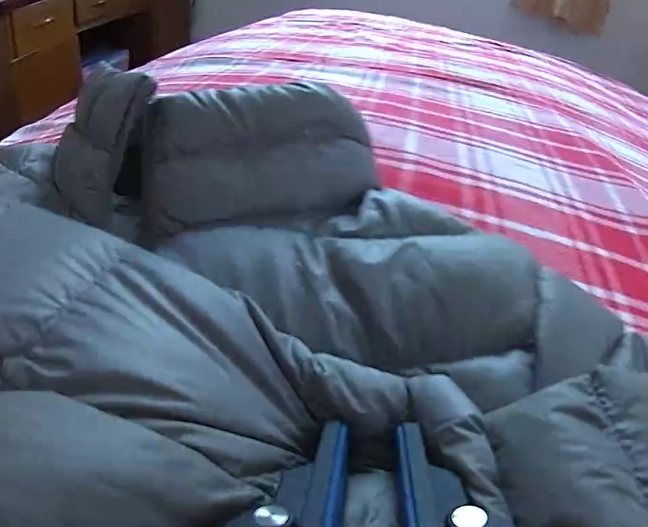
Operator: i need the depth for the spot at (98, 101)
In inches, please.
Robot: It's about 7.1 inches away.
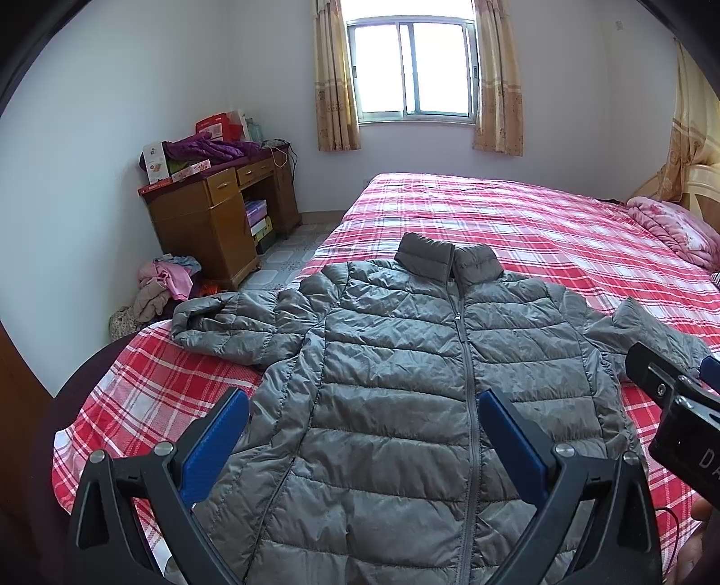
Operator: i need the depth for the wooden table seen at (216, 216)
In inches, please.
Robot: It's about 52.9 inches away.
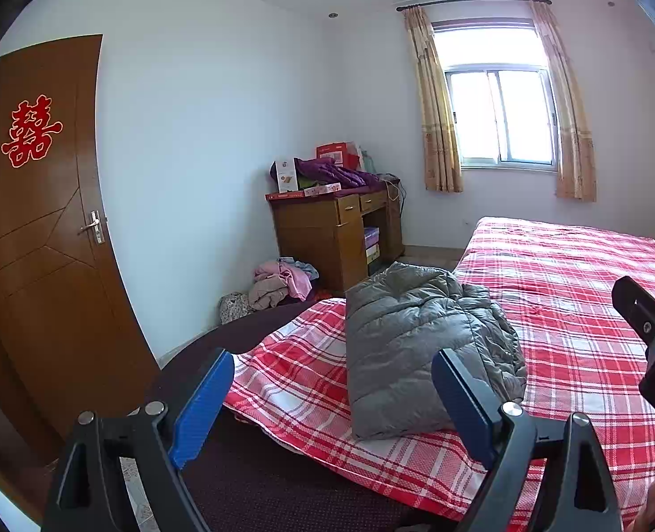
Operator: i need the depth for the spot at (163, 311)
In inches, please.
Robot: It's about 55.9 inches away.
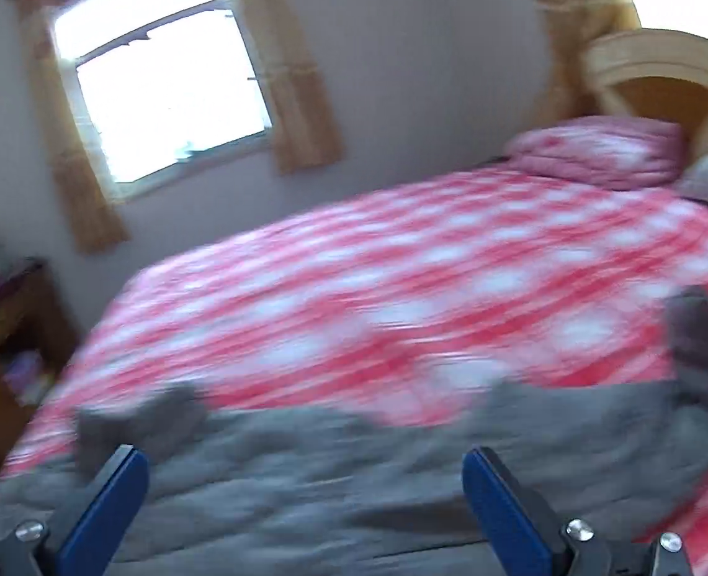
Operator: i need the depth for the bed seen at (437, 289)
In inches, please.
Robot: It's about 23.4 inches away.
